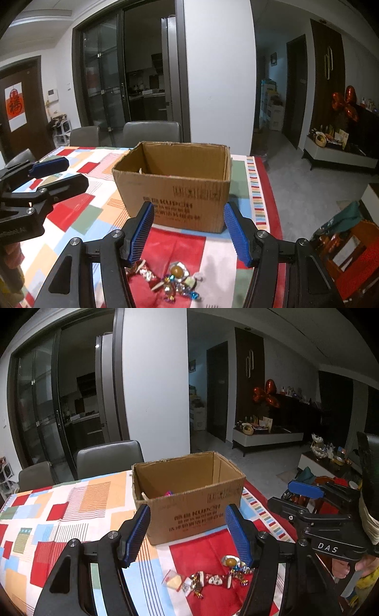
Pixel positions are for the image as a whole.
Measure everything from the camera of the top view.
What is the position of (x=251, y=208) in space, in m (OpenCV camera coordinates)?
(0.165, 0.142, 0.357)

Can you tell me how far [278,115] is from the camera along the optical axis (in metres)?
2.906

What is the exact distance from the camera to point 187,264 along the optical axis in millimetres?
238

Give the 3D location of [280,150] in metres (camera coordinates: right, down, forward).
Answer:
(1.509, -0.084, 2.206)

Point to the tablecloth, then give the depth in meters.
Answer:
[76, 211], 0.352 meters

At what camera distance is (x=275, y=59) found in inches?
113.89

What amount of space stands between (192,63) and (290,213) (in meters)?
1.601

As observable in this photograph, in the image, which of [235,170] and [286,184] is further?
[286,184]

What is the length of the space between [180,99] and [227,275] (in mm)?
1465

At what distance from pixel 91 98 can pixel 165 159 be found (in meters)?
1.887

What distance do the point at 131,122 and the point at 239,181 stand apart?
659 millimetres

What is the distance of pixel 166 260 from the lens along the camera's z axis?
0.812 ft

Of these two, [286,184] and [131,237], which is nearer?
[131,237]

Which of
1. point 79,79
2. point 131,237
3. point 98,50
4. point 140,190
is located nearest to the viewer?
point 131,237

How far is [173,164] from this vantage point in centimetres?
40.5

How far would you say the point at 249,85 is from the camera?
3.671 ft

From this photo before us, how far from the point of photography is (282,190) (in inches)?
54.61

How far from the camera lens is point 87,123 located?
177.3cm

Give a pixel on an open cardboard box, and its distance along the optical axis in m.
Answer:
(176, 190), 0.256 m
